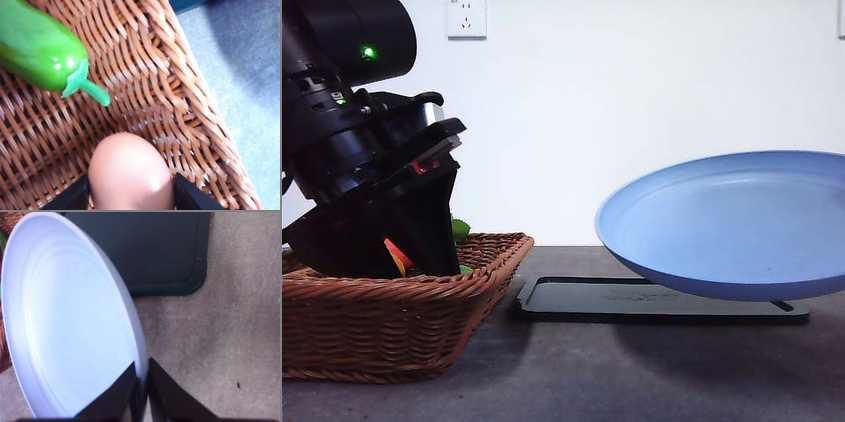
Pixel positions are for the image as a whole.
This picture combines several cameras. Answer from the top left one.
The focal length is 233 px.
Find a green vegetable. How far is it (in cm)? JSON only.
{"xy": [23, 44], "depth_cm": 10.0}
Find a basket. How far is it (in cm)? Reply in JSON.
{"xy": [190, 119], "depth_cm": 11.8}
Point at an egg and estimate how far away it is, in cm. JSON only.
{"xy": [130, 187], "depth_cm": 11.0}
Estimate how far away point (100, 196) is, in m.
0.115
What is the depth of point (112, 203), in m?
0.111
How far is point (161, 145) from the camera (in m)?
0.134
